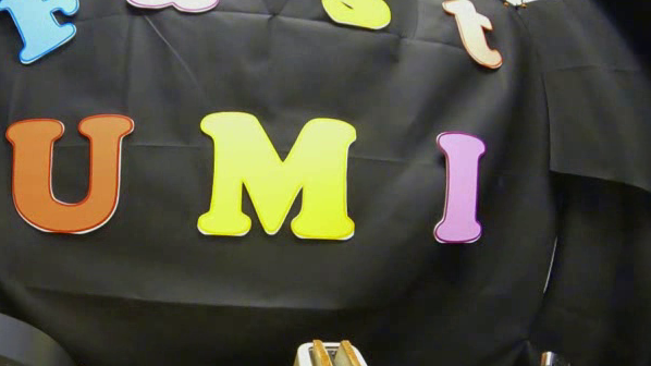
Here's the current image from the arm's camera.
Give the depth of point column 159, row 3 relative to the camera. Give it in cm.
About 65.4 centimeters
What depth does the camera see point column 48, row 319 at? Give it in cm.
About 52.9 centimeters
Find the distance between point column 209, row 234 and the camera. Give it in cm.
About 68.0 centimeters
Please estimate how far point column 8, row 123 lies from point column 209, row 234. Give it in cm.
About 56.3 centimeters
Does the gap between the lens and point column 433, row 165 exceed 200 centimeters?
No
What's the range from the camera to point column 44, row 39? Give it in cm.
About 56.8 centimeters
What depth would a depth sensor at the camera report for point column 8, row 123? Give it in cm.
About 53.6 centimeters
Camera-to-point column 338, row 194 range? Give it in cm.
About 76.7 centimeters
